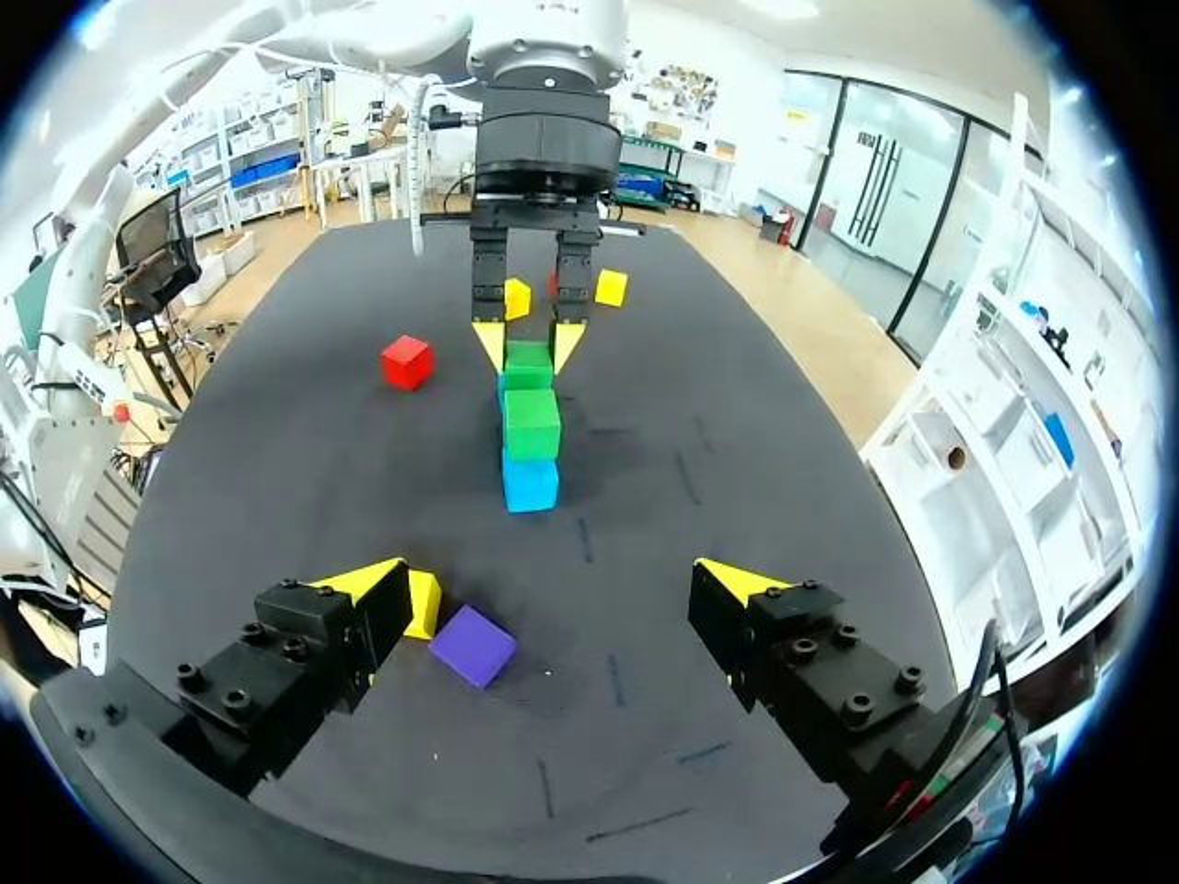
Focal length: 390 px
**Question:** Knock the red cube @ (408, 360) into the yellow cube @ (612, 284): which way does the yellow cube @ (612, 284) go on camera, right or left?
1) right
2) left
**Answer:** 1

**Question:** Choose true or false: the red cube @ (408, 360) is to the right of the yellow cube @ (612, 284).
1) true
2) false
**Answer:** 2

